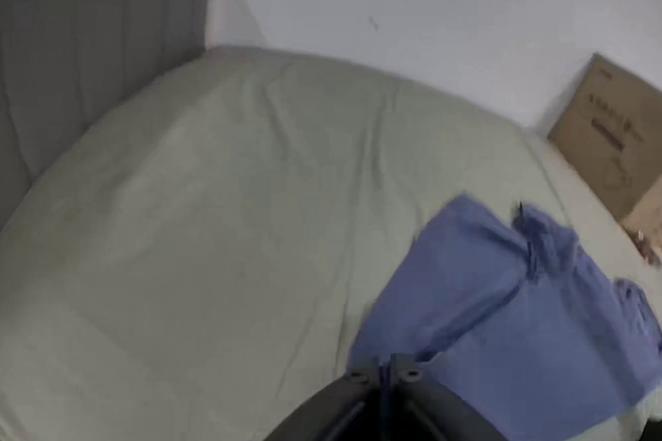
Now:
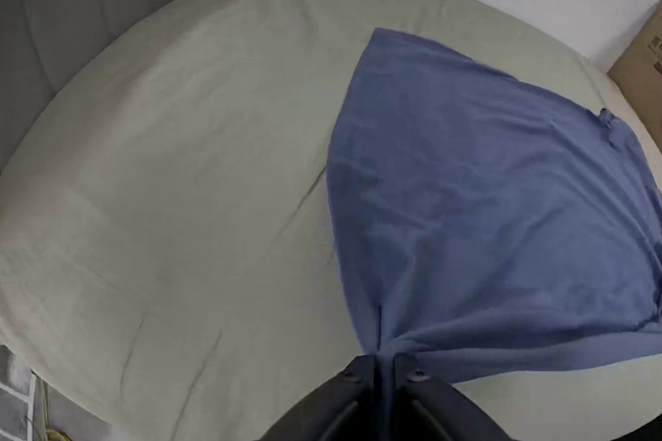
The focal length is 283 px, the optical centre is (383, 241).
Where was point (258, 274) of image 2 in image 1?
[277, 399]
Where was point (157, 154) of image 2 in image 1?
[156, 280]
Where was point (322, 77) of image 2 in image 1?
[300, 198]
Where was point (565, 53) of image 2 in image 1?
[508, 129]
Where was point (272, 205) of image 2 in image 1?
[277, 336]
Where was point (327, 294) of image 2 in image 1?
hidden
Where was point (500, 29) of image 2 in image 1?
[448, 118]
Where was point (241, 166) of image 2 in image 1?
[242, 298]
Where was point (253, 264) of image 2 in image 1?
[270, 391]
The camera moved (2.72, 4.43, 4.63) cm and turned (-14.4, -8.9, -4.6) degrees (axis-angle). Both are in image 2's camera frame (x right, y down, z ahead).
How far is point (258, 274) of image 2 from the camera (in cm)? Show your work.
Same point in image 1: (277, 399)
Lens distortion: too large to triangulate
Depth ≈ 18.4 cm
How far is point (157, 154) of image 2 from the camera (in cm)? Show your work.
Same point in image 1: (156, 280)
Lens distortion: too large to triangulate
Depth ≈ 20.4 cm
